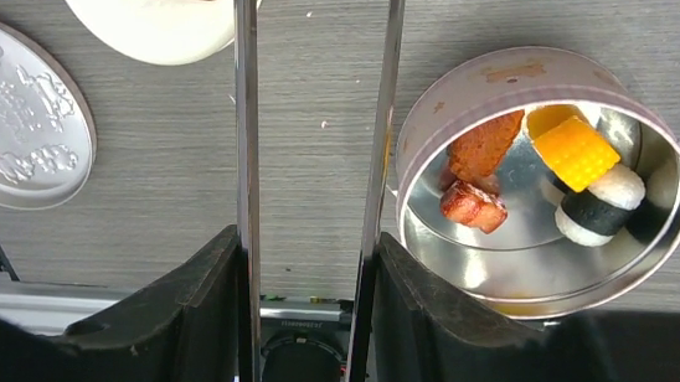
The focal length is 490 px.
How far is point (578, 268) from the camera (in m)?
0.282
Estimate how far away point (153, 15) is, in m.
0.244
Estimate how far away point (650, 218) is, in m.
0.252
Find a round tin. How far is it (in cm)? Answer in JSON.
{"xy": [530, 273], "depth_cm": 30.0}
